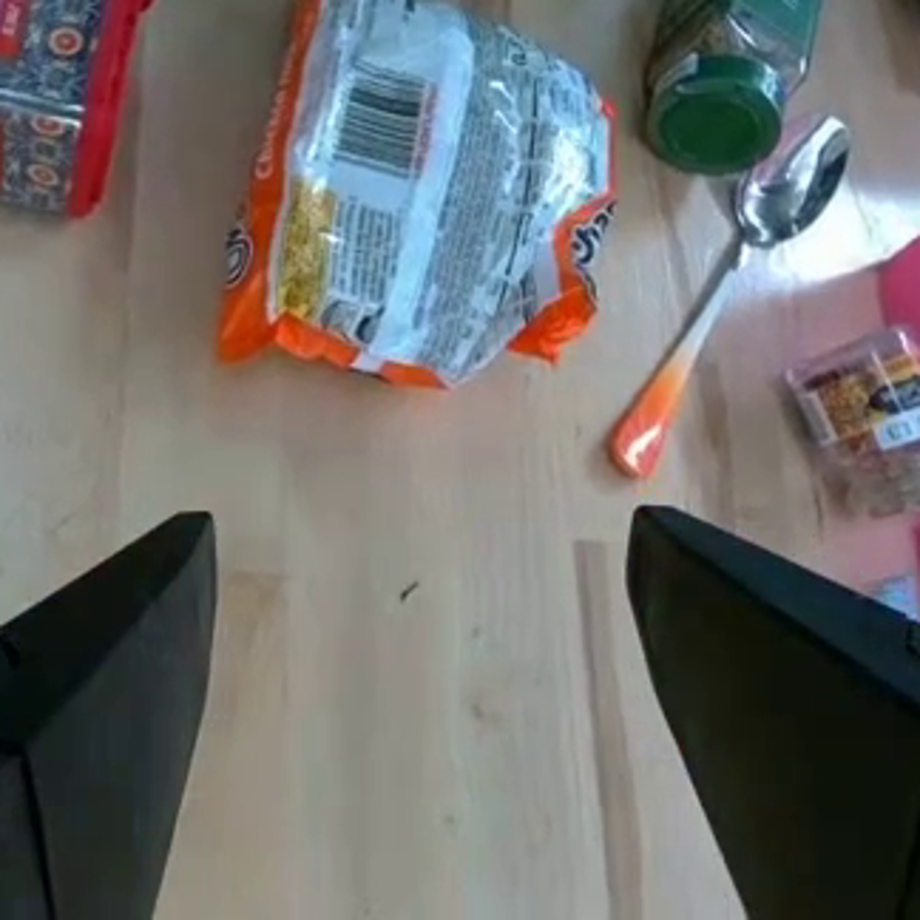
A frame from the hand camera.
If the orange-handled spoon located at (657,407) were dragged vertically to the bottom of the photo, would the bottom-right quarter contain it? Yes
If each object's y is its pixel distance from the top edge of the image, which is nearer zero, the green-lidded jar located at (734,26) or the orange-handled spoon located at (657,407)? The green-lidded jar
